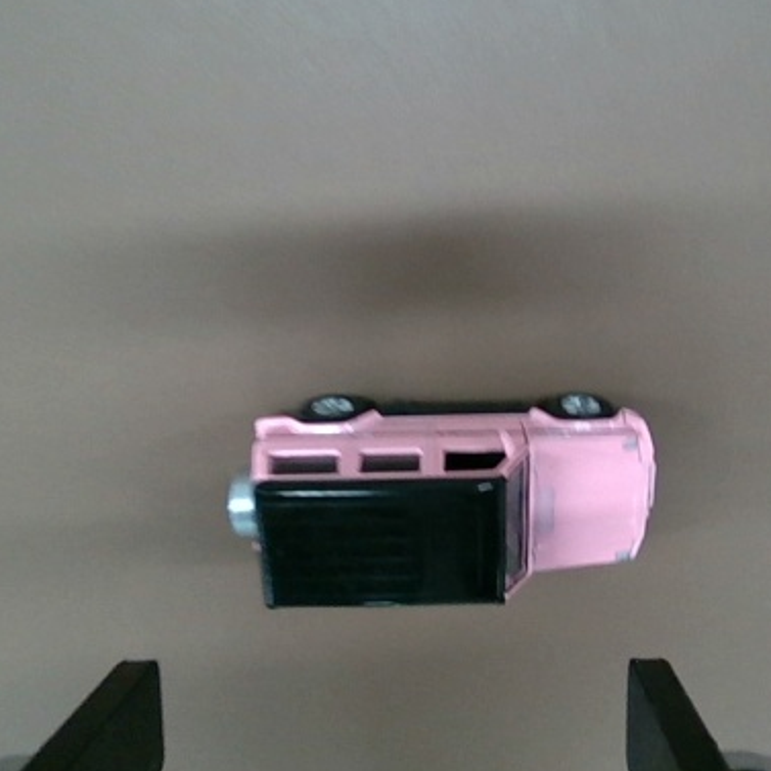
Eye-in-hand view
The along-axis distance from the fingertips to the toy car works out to 2.2 inches.
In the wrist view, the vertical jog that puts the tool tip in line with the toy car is 0.9 inches up.
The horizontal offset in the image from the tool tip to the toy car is 0.2 inches left.
